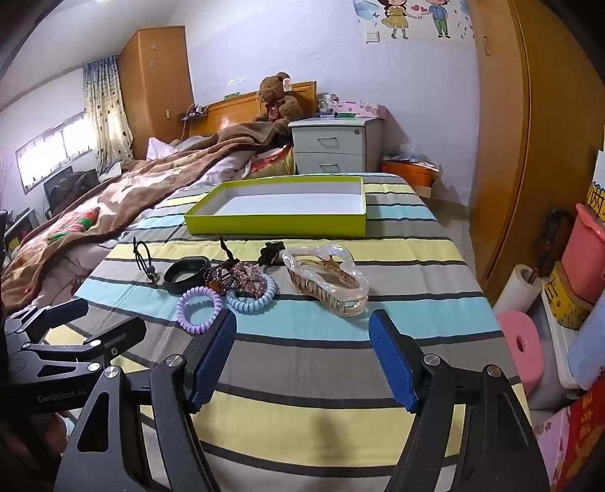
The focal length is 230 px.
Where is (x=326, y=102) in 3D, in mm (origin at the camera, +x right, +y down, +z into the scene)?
(164, -954, 1241)

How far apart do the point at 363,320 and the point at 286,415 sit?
0.10 metres

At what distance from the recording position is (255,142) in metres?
1.17

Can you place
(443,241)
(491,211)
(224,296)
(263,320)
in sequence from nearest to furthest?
(263,320) < (224,296) < (443,241) < (491,211)

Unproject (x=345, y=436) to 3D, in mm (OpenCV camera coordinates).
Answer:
(29, 120, 117)

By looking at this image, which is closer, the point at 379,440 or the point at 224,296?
the point at 379,440

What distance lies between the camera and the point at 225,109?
5.531ft

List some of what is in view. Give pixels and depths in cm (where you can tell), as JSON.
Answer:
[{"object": "empty lime-green box", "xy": [280, 223], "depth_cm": 30.9}, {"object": "pink bin", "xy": [584, 254]}, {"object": "purple coil hair tie", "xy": [199, 305]}, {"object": "pale blue coil tie", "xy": [252, 297]}]

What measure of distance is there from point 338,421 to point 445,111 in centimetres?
154.4

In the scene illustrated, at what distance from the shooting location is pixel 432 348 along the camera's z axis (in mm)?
159

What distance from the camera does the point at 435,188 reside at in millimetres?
1298

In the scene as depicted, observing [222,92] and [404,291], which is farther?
[222,92]

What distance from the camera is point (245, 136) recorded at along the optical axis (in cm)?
114.3

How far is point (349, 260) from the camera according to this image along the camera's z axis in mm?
209

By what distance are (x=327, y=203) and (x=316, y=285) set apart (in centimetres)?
22.4

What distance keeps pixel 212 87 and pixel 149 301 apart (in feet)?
7.59

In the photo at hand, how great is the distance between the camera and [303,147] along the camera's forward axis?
1127 mm

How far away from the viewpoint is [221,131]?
1.27m
